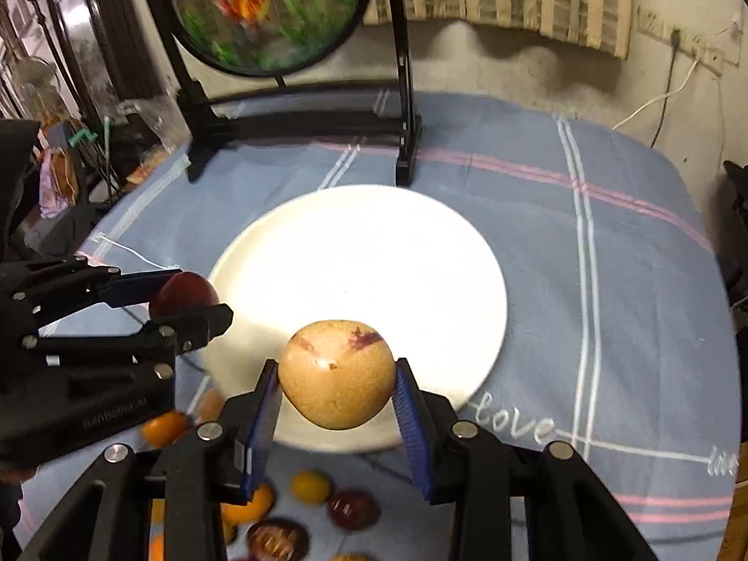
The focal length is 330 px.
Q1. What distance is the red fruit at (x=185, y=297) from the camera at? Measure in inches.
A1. Approx. 6.2 inches

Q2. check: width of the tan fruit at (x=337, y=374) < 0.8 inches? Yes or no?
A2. No

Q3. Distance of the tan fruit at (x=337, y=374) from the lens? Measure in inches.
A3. Approx. 3.9 inches

